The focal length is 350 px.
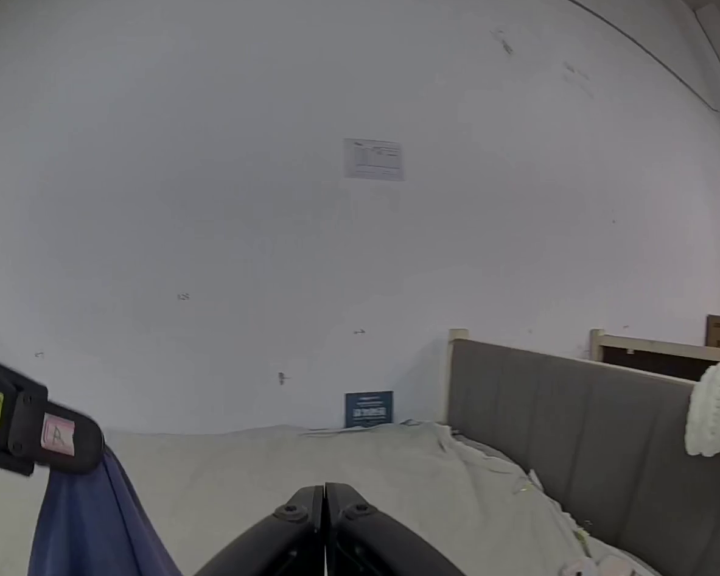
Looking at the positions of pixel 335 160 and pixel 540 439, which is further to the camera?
pixel 335 160

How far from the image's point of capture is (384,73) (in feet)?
4.274

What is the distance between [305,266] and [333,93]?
2.330 ft

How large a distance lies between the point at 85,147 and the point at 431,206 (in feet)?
4.571

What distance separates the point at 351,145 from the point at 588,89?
1610 mm

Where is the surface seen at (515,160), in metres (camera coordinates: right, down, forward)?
(0.698, -0.586, 1.411)

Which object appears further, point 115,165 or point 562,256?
point 562,256

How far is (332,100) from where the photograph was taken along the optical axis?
124.5 cm

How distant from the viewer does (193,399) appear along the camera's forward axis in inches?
41.98

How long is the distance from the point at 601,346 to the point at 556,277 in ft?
1.382

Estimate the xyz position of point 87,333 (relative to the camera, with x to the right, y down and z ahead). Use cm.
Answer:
(-99.0, 13.2, 99.3)

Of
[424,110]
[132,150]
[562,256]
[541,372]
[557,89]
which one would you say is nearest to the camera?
[541,372]

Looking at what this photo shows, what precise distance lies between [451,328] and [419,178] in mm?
587

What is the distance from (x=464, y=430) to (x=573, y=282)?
95.4 centimetres

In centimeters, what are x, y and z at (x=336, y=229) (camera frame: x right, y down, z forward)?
(-8.0, -20.7, 121.8)

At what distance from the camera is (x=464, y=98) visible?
137.7 centimetres

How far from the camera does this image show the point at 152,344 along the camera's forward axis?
1.049 metres

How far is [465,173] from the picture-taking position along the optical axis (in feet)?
4.418

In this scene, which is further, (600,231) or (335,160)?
(600,231)

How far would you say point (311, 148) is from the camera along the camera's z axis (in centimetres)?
121.7

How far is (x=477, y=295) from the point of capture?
52.10 inches

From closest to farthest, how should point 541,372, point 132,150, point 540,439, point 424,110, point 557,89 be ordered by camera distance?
point 540,439 → point 541,372 → point 132,150 → point 424,110 → point 557,89

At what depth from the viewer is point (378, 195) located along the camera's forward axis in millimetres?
1260
